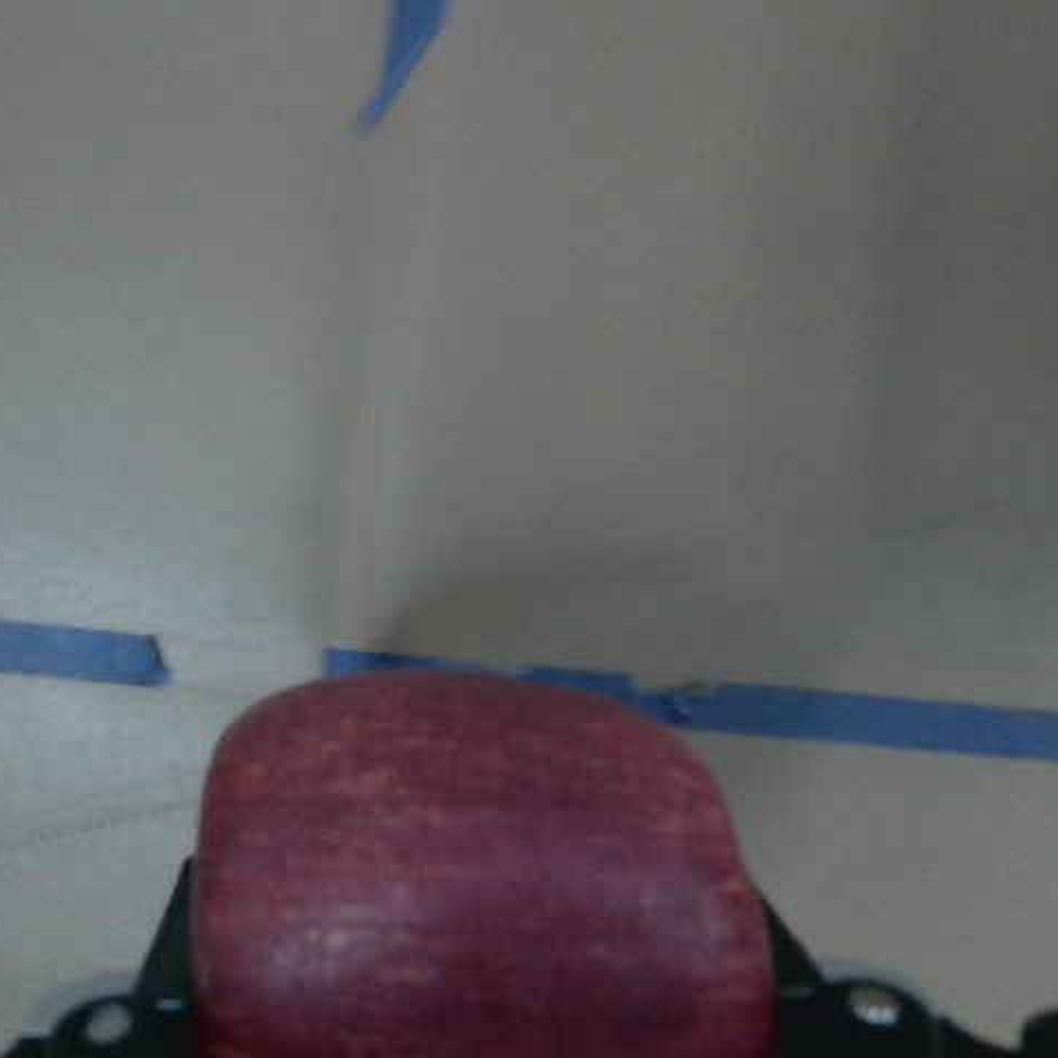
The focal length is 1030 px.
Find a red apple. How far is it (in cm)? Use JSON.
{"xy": [450, 865], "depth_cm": 12.2}
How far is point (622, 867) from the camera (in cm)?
12.3
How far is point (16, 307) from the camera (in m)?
0.192
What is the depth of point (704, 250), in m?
0.184
